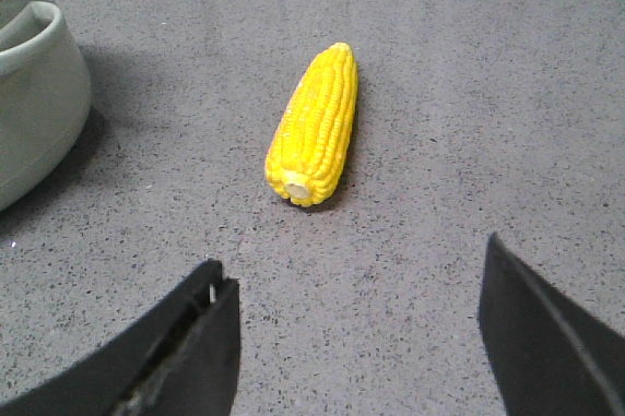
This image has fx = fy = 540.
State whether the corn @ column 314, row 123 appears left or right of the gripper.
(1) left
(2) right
1

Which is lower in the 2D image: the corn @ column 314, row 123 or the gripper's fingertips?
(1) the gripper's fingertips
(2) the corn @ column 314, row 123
1

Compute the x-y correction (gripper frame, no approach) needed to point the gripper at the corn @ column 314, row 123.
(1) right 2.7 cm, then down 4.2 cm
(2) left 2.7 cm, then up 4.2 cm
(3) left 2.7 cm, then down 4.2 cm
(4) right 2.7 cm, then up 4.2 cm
3

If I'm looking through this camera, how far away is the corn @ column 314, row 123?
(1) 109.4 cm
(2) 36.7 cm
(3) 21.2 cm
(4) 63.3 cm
2

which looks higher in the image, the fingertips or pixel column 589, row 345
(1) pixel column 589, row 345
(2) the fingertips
2

